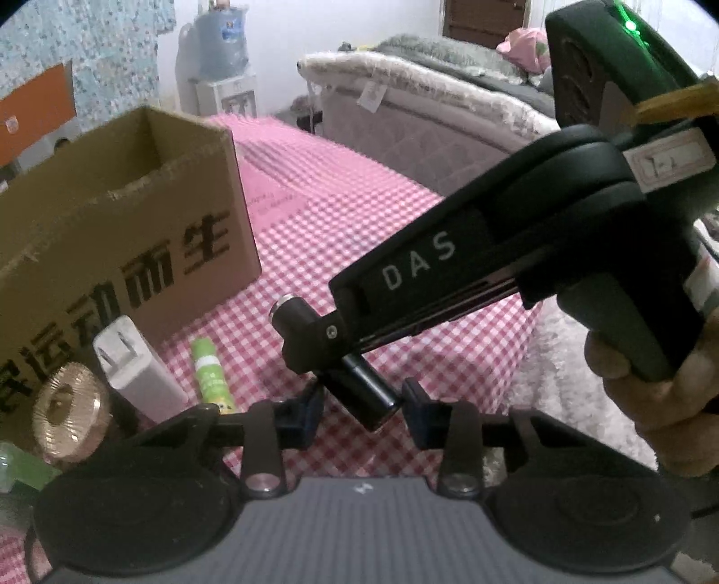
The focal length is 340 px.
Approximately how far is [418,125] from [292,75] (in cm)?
163.2

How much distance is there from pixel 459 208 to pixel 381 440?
130mm

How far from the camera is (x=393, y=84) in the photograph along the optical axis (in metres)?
0.51

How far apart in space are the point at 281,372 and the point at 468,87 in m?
0.51

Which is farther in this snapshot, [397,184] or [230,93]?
[230,93]

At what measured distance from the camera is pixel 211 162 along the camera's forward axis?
147 millimetres

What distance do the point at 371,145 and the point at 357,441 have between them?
0.66 m

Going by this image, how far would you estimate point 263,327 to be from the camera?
7.97 inches

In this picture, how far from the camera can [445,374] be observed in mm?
183

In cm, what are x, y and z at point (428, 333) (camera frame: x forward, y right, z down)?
(20.2, 4.0, 1.7)

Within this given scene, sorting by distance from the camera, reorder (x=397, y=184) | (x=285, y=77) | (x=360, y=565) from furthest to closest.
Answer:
(x=285, y=77), (x=397, y=184), (x=360, y=565)

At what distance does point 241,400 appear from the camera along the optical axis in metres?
0.17

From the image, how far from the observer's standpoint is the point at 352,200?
0.963ft

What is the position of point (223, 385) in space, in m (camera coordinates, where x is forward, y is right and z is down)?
(0.164, -0.074, 0.043)

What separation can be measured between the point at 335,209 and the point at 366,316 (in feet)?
0.73

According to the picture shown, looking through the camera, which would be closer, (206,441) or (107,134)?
(206,441)

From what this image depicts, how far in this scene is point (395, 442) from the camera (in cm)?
15.7

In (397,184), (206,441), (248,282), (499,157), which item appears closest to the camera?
(206,441)

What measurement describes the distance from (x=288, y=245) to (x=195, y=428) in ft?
0.62

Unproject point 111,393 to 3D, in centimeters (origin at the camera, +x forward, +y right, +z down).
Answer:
(13.7, -13.4, 4.7)

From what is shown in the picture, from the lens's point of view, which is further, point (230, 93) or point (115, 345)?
point (230, 93)

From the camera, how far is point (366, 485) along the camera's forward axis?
6.1 cm

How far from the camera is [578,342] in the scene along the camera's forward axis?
0.20 m
